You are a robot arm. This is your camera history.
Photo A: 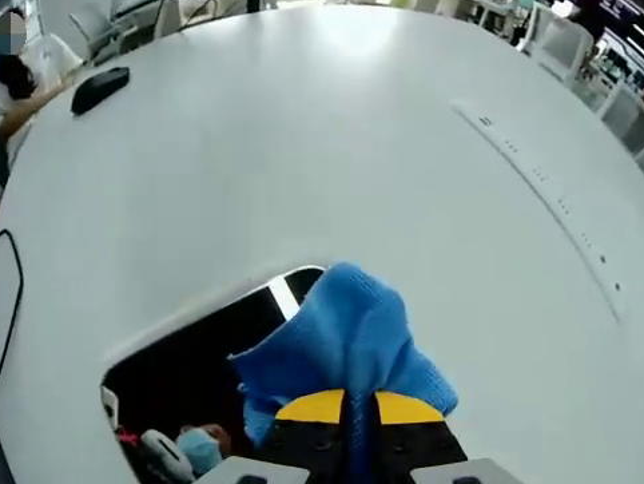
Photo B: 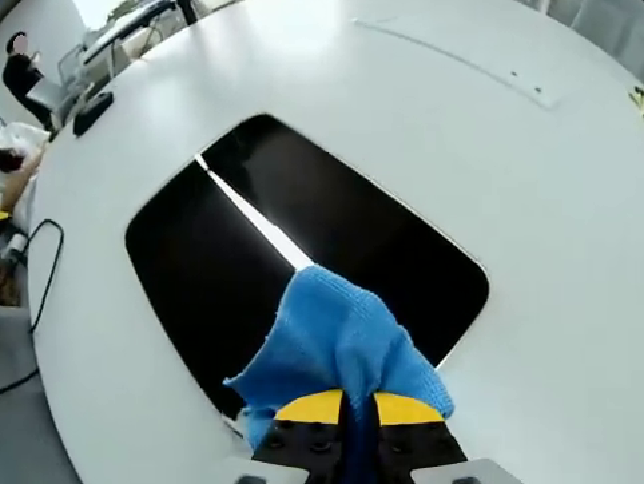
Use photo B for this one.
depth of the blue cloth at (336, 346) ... 11.0 cm
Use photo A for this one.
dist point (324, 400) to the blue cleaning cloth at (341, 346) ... 2.5 cm
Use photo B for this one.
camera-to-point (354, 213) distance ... 16.4 cm
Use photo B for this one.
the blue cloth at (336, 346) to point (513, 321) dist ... 10.2 cm
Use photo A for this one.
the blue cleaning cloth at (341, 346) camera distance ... 10.9 cm
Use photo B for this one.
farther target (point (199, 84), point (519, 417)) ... Point (199, 84)
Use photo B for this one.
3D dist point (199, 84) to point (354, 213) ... 28.4 cm
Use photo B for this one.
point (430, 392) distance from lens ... 9.9 cm
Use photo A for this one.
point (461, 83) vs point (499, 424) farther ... Point (461, 83)
